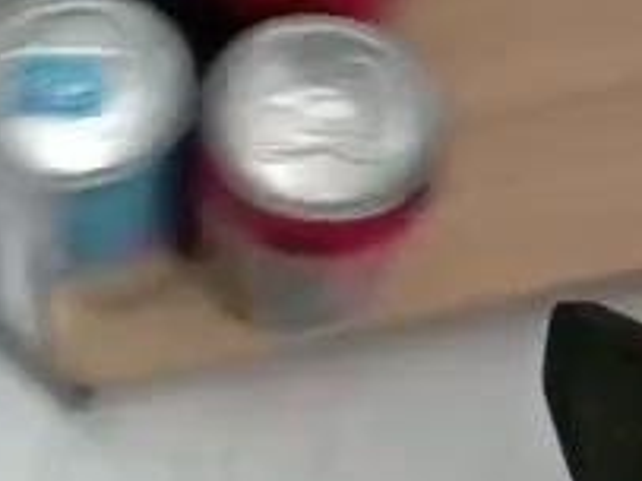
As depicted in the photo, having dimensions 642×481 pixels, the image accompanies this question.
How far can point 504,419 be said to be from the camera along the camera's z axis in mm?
406

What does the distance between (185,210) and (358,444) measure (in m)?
0.14

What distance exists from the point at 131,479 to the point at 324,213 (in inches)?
7.19

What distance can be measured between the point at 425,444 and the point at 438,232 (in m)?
0.08

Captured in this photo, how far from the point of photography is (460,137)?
385mm

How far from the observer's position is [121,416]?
15.35 inches

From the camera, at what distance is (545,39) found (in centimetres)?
40.1

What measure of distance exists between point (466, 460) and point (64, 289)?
161 mm

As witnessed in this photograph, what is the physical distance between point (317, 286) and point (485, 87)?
141 mm

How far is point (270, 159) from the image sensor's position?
248 mm

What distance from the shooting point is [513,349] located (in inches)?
16.29

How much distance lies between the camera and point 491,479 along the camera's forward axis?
399mm

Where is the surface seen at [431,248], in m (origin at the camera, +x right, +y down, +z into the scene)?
(0.036, 0.002, 0.372)

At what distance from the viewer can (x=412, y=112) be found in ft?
0.83

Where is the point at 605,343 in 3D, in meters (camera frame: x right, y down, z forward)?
(0.025, 0.009, 0.103)

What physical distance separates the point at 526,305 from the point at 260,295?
146 millimetres

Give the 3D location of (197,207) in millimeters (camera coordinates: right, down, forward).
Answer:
(-34, -9, 282)

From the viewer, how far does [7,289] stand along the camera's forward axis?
397 mm
